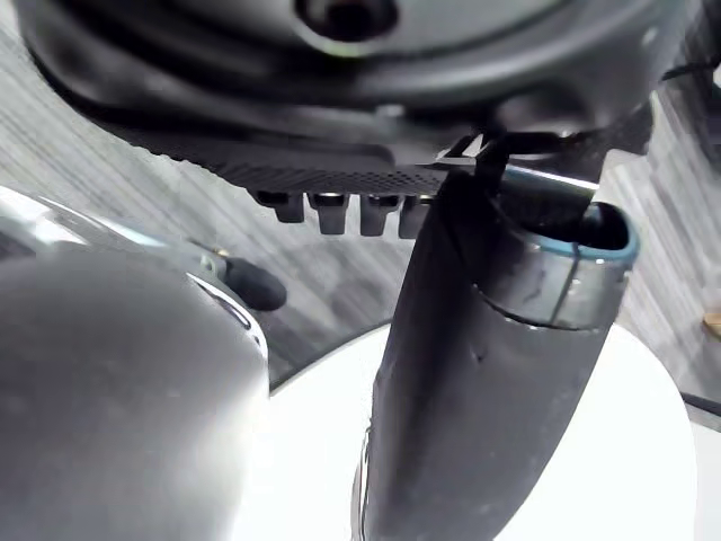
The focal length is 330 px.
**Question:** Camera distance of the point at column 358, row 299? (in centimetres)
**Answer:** 65.8 cm

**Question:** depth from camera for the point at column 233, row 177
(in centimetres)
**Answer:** 8.5 cm

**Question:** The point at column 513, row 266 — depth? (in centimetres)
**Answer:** 3.8 cm

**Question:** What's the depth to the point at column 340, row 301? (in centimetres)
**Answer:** 64.6 cm

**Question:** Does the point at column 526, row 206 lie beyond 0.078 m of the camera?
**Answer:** no

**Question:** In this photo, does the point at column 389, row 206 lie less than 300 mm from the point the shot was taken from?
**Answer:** yes

